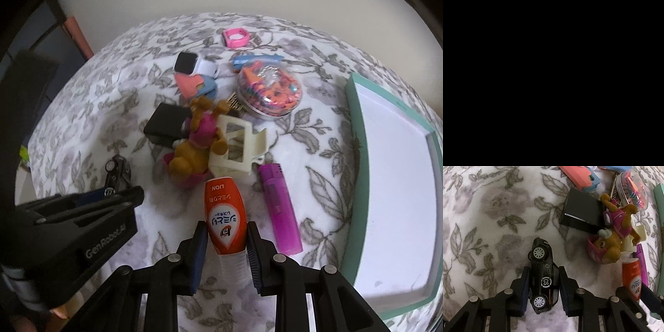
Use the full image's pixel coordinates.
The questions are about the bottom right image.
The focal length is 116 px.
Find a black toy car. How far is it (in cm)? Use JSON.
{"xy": [543, 276], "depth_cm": 9.6}
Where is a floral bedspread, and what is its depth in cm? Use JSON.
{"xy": [468, 205], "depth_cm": 14.9}
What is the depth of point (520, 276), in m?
0.129
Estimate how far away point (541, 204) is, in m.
0.149
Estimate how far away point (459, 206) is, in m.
0.149
